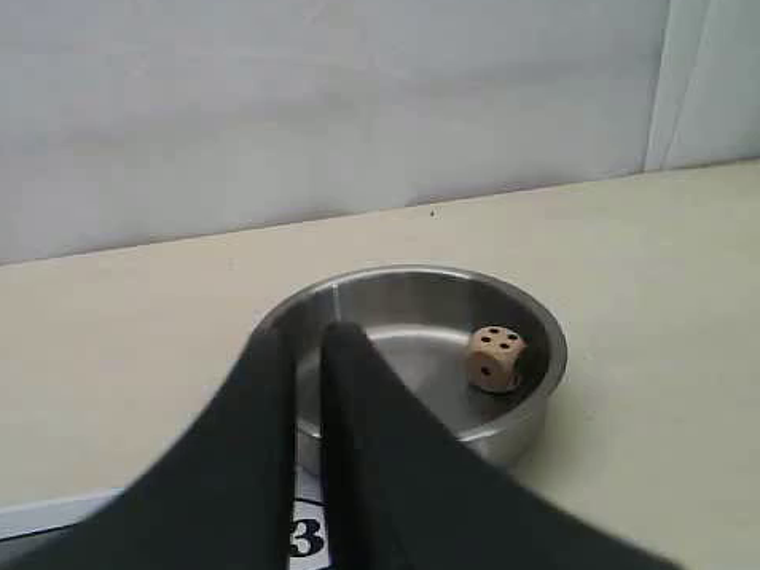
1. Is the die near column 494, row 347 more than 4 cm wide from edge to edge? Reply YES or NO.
NO.
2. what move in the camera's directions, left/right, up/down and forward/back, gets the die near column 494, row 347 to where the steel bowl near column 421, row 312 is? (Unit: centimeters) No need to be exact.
Left: 3 cm, then up: 1 cm, then forward: 7 cm.
